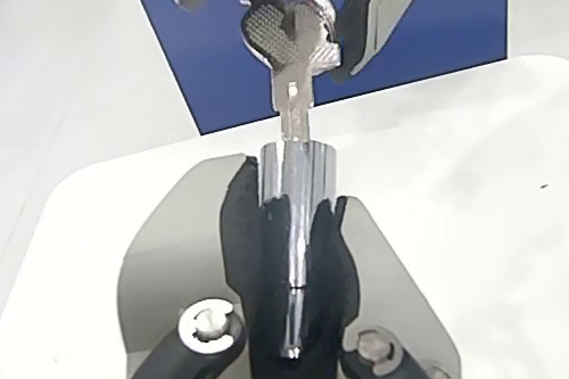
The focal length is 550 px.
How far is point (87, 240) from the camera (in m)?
0.56
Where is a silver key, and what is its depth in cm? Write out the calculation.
Location: (287, 25)
Endpoints: (263, 62), (340, 51)
Apparent span = sqrt((340 - 263)**2 + (62 - 51)**2) = 78 px
True span ~ 1.9 cm
Distance = focal length * true span / apparent span = 550 * 1.9 / 78 = 13.4 cm
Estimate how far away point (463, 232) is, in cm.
44.2
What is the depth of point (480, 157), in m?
0.50
